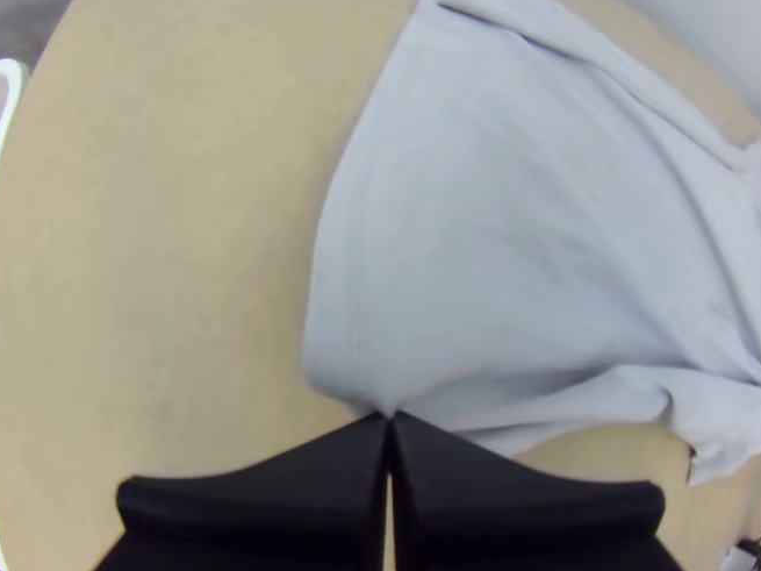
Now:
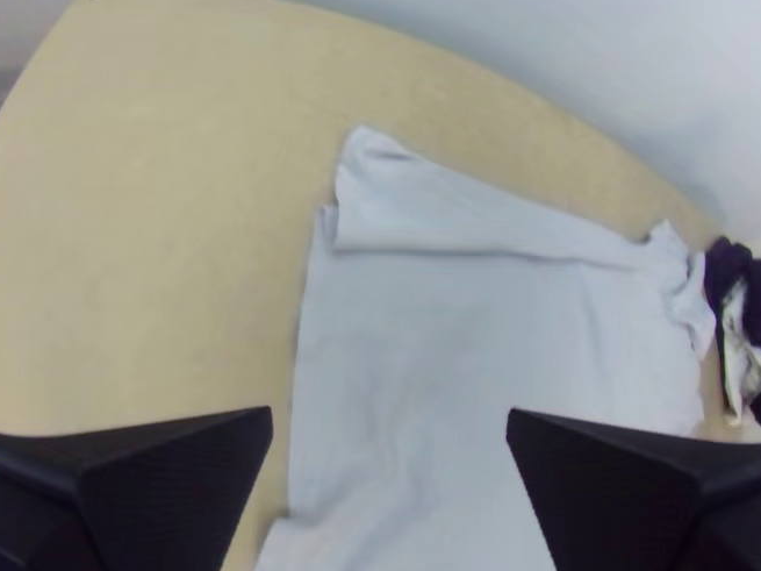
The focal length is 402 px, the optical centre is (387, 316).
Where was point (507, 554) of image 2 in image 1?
hidden
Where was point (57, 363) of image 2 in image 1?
[130, 271]
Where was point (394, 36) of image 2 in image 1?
out of view
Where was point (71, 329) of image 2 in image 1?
[148, 233]
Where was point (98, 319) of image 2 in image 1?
[181, 220]
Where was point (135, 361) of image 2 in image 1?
[224, 266]
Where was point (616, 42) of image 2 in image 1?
out of view
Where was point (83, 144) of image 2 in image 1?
[162, 40]
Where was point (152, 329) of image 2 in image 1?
[246, 230]
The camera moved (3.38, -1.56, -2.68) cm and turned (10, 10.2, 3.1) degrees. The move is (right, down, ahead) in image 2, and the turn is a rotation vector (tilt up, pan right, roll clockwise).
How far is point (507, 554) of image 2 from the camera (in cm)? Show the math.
Match in image 1: hidden, so can't triangulate
Depth ≈ 31.2 cm
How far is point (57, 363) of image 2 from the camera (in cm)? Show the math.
Match in image 1: (130, 271)
Lens distortion: too large to triangulate
Depth ≈ 20.3 cm
